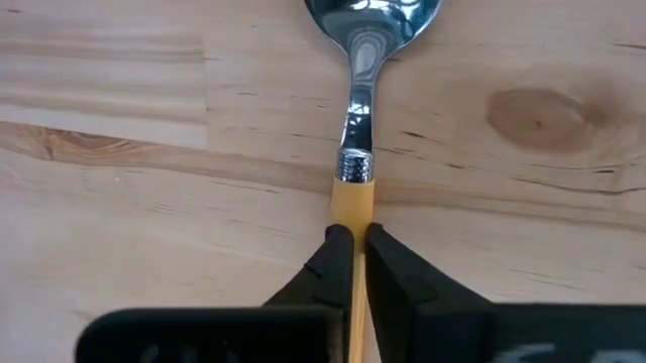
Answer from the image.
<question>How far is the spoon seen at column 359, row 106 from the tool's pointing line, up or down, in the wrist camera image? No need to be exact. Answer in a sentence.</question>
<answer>To bring the jaws onto the spoon seen at column 359, row 106 vertically in the wrist view, the gripper should travel 4 centimeters up.</answer>
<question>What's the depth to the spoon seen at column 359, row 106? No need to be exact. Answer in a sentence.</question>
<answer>Relative to the camera, the spoon seen at column 359, row 106 sits at a depth of 9 centimeters.</answer>
